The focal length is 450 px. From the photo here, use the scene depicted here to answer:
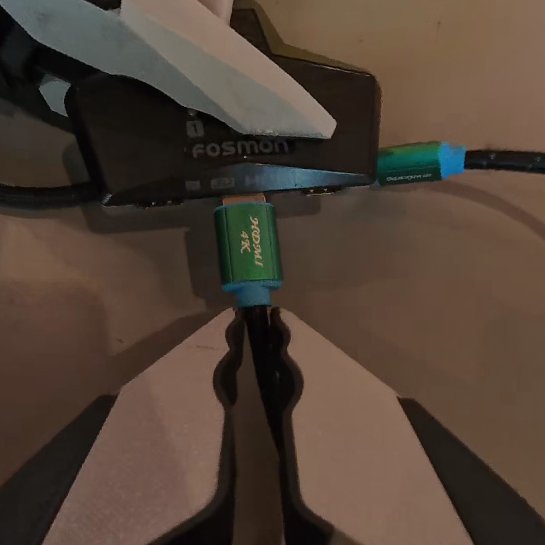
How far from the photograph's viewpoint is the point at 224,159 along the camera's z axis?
145 millimetres

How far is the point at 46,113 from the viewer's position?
19.0cm

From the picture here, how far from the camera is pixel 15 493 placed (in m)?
0.07

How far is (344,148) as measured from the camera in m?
0.15

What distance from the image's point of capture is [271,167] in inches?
5.79

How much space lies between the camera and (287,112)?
142mm

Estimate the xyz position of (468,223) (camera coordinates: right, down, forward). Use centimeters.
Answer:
(8.2, -1.9, 20.1)

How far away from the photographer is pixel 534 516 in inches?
2.61

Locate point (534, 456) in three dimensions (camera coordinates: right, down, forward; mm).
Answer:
(99, 70, 163)

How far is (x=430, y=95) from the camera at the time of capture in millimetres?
226

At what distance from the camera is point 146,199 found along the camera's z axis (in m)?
0.14
